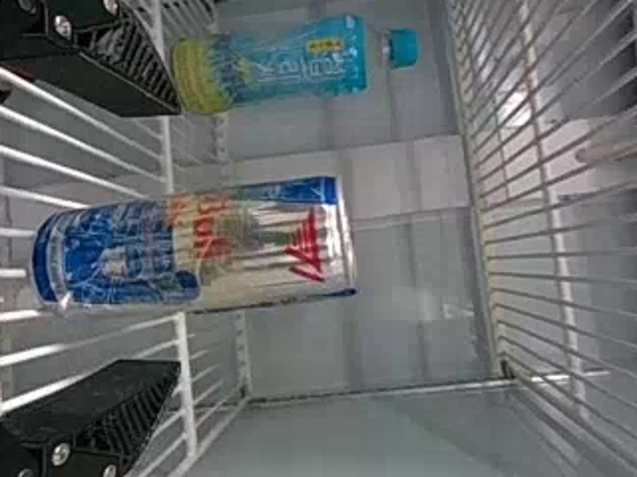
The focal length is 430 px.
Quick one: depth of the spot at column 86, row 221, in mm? 190 millimeters from the camera.
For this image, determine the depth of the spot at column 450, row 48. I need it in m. It's about 0.497 meters away.
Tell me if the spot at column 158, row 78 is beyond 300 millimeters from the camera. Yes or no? No
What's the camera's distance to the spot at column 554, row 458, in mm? 276 millimeters or so.
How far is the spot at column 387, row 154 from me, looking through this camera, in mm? It's about 491 millimeters away.
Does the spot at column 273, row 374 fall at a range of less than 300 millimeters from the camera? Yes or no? No
